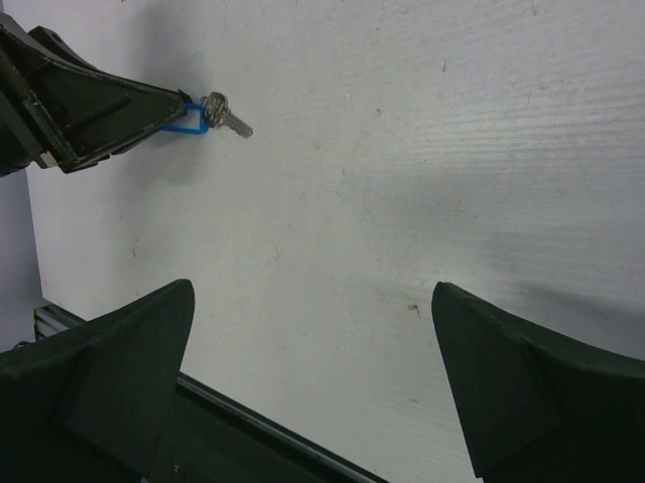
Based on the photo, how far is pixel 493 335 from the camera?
0.327 ft

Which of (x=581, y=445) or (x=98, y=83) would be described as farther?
(x=98, y=83)

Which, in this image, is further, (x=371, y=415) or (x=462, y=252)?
(x=371, y=415)

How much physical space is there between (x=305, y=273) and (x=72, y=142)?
7.18 inches

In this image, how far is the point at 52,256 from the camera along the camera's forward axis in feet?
1.949

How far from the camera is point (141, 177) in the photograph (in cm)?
37.5

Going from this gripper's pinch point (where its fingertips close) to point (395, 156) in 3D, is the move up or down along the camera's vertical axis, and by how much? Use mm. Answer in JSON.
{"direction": "up", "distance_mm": 60}

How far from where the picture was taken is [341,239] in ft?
0.734

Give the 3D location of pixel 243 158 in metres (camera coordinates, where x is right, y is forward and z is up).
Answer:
(-0.053, 0.271, 0.056)

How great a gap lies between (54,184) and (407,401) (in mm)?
566

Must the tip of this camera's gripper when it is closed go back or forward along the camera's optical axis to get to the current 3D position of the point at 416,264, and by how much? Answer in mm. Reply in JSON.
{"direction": "forward", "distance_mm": 45}

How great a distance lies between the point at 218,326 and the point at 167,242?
0.095 meters

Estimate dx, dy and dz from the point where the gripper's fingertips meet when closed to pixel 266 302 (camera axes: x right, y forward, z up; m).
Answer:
(-0.034, 0.124, -0.024)

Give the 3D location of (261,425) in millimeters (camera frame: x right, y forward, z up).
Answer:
(-44, 295, -139)

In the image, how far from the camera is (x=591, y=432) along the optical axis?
6.5 cm

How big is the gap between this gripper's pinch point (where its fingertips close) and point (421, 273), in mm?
68

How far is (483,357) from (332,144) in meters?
0.147

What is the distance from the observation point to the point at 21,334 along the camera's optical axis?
68.1 centimetres

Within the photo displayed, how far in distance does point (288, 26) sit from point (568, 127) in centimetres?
16.2

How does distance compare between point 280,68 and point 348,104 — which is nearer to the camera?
point 348,104

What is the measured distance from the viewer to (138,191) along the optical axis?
0.382 metres

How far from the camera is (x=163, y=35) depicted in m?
0.321

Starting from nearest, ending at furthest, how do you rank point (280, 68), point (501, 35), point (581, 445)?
point (581, 445) → point (501, 35) → point (280, 68)

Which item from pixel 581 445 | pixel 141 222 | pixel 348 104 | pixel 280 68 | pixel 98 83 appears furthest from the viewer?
pixel 141 222

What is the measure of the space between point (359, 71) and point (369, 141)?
0.036 meters

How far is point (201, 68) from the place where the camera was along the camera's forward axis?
0.292m

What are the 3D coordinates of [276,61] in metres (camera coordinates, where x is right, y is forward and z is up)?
(-0.027, 0.240, 0.108)
